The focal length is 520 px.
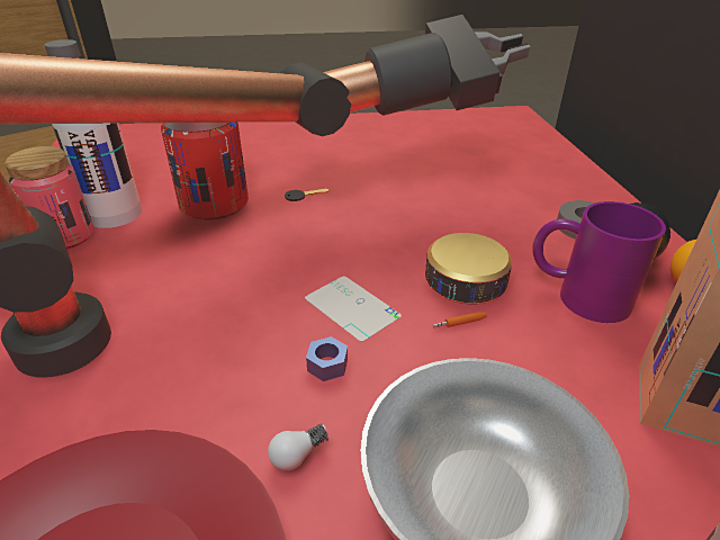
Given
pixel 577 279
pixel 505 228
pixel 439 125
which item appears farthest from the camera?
pixel 439 125

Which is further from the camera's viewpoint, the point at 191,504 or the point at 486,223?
the point at 486,223

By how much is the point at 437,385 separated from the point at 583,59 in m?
0.774

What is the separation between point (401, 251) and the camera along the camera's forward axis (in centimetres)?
59.2

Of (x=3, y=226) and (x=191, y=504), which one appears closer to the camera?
(x=191, y=504)

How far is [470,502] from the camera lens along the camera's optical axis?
348 millimetres

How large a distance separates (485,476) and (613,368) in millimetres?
168

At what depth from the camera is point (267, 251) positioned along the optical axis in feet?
1.941

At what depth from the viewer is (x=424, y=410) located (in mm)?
389

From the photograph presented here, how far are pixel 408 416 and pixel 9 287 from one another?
30.8 centimetres

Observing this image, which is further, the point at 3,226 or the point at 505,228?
the point at 505,228

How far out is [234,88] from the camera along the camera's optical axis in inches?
18.34

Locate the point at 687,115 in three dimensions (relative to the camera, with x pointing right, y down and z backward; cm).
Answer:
(43.3, -20.4, -69.0)

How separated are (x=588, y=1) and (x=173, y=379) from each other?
0.896 metres

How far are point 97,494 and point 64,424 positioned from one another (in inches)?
3.16

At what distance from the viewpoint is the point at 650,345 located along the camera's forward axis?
427 mm

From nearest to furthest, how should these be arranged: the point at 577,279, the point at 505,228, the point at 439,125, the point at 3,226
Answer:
the point at 3,226
the point at 577,279
the point at 505,228
the point at 439,125

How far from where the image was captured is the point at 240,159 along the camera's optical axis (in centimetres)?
63.2

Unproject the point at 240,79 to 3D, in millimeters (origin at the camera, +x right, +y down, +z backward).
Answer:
(-108, -173, -473)

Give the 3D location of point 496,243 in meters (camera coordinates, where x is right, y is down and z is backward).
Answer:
(0.142, -0.027, -0.543)

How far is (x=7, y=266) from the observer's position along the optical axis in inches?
14.79

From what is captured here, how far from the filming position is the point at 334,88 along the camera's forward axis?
533 millimetres

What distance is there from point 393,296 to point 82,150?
1.229ft
